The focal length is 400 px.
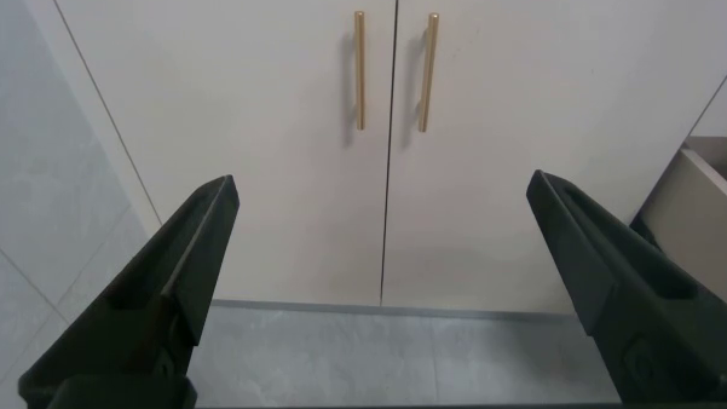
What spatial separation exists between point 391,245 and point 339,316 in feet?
1.16

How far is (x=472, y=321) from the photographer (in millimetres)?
863

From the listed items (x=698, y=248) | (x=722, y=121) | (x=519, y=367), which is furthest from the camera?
(x=519, y=367)

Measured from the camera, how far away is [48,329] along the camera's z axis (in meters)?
0.44

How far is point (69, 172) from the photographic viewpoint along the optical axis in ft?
1.47

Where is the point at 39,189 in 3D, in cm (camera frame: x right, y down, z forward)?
(-34.7, -1.6, 41.5)

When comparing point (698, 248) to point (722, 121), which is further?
point (698, 248)

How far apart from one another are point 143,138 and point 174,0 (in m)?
0.18

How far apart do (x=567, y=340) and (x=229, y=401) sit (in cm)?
69.5

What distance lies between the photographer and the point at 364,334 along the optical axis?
84.2 cm

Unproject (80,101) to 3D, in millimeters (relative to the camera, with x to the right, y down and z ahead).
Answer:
(-327, -120, 449)

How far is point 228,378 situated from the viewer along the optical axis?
78.4 centimetres

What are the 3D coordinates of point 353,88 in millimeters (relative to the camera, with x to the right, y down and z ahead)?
(-10, -124, 423)

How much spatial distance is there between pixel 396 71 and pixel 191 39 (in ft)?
0.69

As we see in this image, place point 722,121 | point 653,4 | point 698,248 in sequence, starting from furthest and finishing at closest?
point 698,248 → point 722,121 → point 653,4

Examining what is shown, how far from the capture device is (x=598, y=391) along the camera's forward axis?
76.4 centimetres

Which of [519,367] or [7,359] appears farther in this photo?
[519,367]

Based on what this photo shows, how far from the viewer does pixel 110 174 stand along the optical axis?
0.51 meters

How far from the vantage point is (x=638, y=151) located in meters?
0.47

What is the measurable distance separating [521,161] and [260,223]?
35.7 centimetres

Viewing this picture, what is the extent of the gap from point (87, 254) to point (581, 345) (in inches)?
35.18

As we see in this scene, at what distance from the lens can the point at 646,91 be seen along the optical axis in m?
0.41

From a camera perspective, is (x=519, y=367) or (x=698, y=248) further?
(x=519, y=367)
